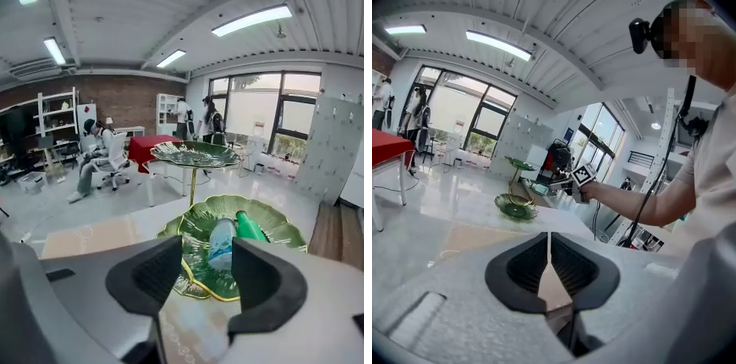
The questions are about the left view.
The distance between the lens and the point at x=167, y=189 is 2.1 m.
Comparing the point at x=255, y=111 and the point at x=117, y=88, the more distant object is the point at x=117, y=88.
Relative to the camera, the point at x=128, y=177 sits at a depth of 2.4 m.
The point at x=124, y=106 lies at roughly 4.0 m from the camera.
From the camera's viewpoint, the closer of the point at x=186, y=153 and the point at x=283, y=243 is the point at x=283, y=243.
